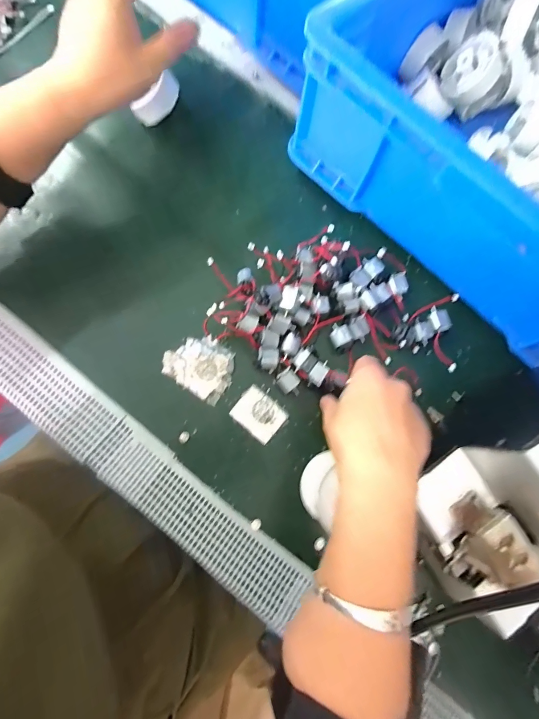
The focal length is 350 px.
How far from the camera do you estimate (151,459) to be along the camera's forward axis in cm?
32.3

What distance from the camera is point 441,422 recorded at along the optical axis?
348 mm

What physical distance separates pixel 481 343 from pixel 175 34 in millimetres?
389

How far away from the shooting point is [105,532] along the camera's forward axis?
13.34 inches

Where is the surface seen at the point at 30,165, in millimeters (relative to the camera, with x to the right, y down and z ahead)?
(-197, -160, 291)

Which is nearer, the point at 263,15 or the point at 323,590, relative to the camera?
the point at 323,590

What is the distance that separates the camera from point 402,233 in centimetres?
37.0

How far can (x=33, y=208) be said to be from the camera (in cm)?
36.2

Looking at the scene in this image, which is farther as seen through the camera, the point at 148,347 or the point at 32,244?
the point at 148,347

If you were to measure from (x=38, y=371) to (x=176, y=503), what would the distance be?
17.6cm

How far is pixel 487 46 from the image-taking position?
0.37 m

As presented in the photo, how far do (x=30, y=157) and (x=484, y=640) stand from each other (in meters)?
0.61

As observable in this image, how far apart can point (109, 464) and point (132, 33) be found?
0.34 metres

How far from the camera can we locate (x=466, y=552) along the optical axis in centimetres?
25.9

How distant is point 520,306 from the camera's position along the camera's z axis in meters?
0.32

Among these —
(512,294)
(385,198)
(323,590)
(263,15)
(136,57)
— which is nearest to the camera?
(323,590)

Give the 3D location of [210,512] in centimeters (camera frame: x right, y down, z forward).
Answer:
(-5.4, 13.8, 31.9)

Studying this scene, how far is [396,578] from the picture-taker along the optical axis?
19.6 cm

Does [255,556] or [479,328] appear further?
[479,328]

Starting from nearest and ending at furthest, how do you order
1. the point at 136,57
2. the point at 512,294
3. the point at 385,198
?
1. the point at 136,57
2. the point at 512,294
3. the point at 385,198

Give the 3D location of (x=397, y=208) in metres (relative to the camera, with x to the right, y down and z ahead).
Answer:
(0.127, -0.150, 0.350)

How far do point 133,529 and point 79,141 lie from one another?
1.340 feet

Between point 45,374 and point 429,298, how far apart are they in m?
0.39
